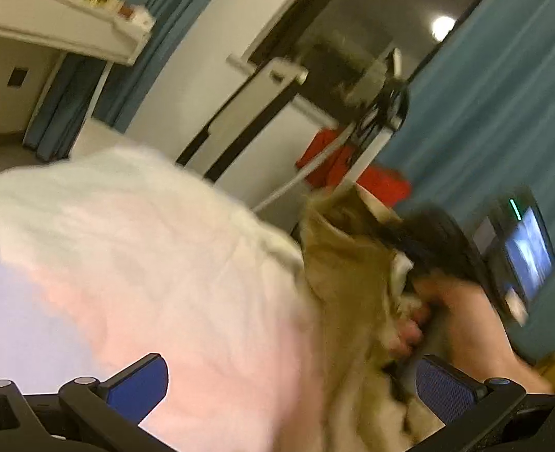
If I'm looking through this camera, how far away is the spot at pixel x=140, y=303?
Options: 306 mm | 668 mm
306 mm
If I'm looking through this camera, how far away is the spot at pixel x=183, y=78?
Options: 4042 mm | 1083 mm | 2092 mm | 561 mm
2092 mm
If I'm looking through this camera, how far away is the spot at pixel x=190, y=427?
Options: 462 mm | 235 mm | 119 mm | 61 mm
235 mm
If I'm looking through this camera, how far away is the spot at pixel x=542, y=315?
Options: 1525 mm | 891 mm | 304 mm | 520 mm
1525 mm
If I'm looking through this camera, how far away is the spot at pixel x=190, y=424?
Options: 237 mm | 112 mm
237 mm
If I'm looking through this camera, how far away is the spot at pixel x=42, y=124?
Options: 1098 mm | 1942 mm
1942 mm
